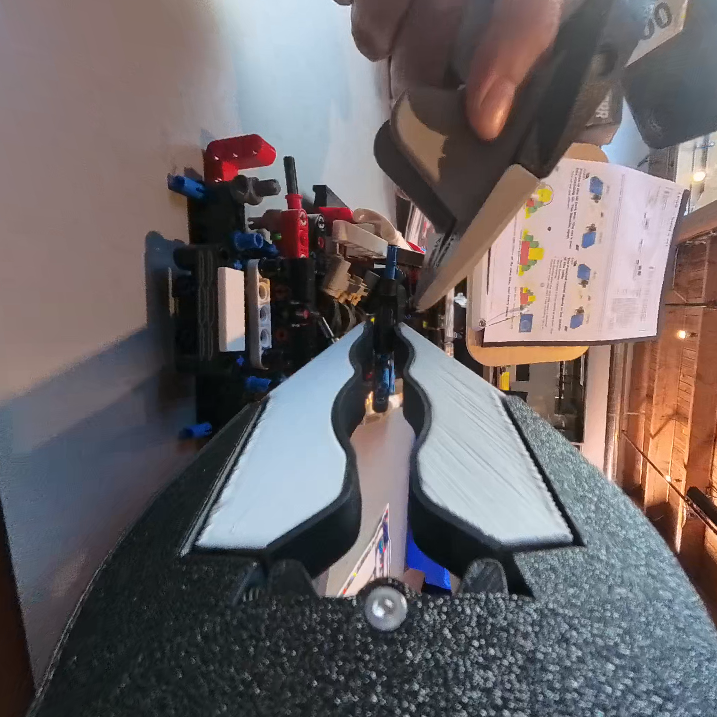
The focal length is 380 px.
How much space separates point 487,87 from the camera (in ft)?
0.420

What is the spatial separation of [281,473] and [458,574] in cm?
3.9

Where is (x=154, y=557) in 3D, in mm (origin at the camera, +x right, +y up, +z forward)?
(-33, -32, 64)

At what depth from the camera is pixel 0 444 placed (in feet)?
0.287

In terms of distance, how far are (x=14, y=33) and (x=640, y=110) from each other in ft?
0.797

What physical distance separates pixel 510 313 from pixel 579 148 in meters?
0.269

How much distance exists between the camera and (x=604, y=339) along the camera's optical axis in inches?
25.36

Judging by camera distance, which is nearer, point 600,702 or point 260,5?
point 600,702

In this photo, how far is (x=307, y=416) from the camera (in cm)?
9.2

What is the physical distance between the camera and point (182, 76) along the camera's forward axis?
0.130 m

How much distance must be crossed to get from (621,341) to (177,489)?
802mm

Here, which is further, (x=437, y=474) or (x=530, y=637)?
(x=437, y=474)

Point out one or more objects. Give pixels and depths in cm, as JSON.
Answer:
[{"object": "clipboard", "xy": [581, 256], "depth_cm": 60.1}]

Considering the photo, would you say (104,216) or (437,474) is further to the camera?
(104,216)

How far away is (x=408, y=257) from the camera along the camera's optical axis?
0.198m

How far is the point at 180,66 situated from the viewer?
0.129m

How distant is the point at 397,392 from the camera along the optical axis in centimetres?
23.1

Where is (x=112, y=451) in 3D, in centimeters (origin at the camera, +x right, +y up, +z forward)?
(-6.7, -2.6, 11.0)
